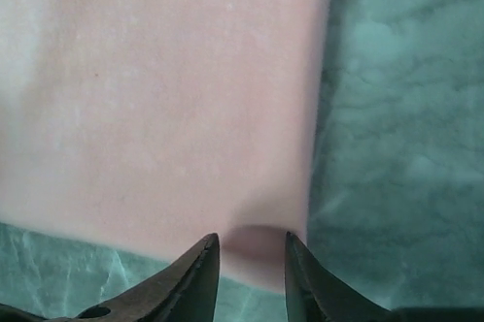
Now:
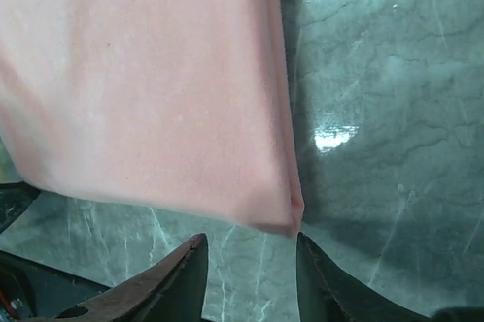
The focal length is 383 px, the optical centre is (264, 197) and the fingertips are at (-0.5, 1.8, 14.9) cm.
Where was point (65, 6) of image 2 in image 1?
[43, 21]
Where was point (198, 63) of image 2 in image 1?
[219, 124]
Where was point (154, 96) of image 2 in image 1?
[151, 142]
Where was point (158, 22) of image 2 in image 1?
[173, 70]
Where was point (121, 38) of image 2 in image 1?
[116, 73]
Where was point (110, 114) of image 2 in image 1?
[85, 149]
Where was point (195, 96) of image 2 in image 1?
[208, 154]
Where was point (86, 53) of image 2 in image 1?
[62, 77]
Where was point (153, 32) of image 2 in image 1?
[162, 78]
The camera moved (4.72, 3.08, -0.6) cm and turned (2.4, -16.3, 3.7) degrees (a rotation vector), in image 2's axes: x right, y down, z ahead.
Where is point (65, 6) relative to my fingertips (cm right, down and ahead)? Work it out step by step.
Same point in image 1: (43, 21)
Lens distortion: small
Corrected for the turn = (43, 21) rotated by (-2.4, 16.3, -3.7) degrees = (164, 68)
Parallax in x = 164 - 65 = 99 px
Pixels from centre = 164 - 264 = -100 px
Depth = (focal length * move right - pixels from centre * move ahead) / parallax = (383 * 4.72 - (-100) * (-0.6)) / 99 = (1807.76 - 60) / 99 = 1747.76 / 99 = 17.7 cm
Right of the camera ≈ -9.3 cm
Down from the camera ≈ -9.0 cm
From the fingertips = (right, down, depth) - fingertips = (-9.3, -9.0, 17.7) - (-0.5, 1.8, 14.9) = (-8.8, -10.8, 2.8) cm
Between the fingers? no
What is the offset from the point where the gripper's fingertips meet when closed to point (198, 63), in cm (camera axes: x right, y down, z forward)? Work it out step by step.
Same point in image 1: (219, 124)
Lens distortion: small
Corrected for the turn = (219, 124) rotated by (-2.4, 16.3, -3.7) degrees = (325, 140)
Parallax in x = 325 - 198 = 127 px
Pixels from centre = 325 - 264 = 61 px
Depth = (focal length * move right - pixels from centre * move ahead) / parallax = (383 * 4.72 - 61 * (-0.6)) / 127 = (1807.76 - (-36.6)) / 127 = 1844.36 / 127 = 14.5 cm
Right of the camera = (x - centre x) * depth / focal length = (198 - 264) * 14.5 / 383 = -2.5 cm
Down from the camera = (y - centre y) * depth / focal length = (63 - 197) * 14.5 / 383 = -5.1 cm
From the fingertips = (right, down, depth) - fingertips = (-2.5, -5.1, 14.5) - (-0.5, 1.8, 14.9) = (-2.0, -6.9, -0.4) cm
Between the fingers? no
